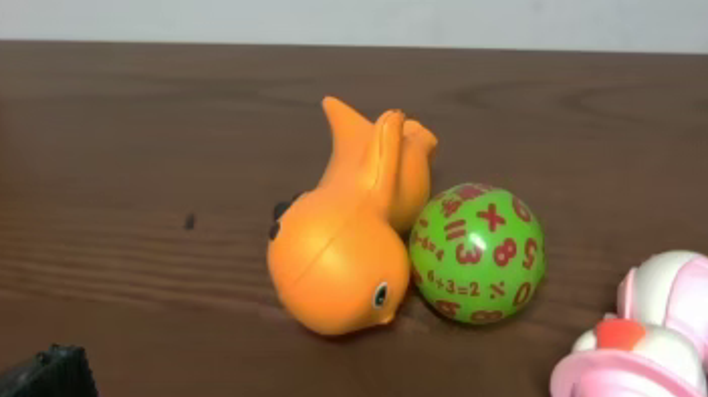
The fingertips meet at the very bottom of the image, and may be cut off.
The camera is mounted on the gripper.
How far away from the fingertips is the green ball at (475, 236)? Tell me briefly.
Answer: Close to 8.0 in.
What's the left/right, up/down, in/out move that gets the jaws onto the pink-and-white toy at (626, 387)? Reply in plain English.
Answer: 3.5 in right, 4.5 in down and 4.3 in forward, relative to the hand.
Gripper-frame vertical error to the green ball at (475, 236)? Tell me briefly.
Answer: Move the gripper 3.7 in down.
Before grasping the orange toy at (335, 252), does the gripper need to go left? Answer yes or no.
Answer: yes
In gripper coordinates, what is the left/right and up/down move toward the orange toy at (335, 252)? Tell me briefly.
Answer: Move the gripper 1.0 in left and 3.9 in down.
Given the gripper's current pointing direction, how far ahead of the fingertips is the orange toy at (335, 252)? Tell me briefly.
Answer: The orange toy at (335, 252): 6.8 in.
